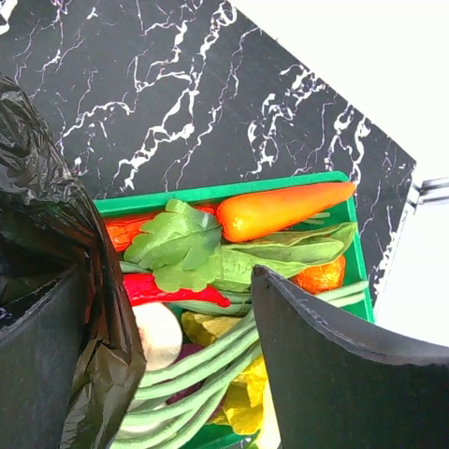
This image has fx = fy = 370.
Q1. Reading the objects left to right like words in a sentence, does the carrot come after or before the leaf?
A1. after

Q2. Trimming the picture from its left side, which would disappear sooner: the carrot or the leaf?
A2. the leaf

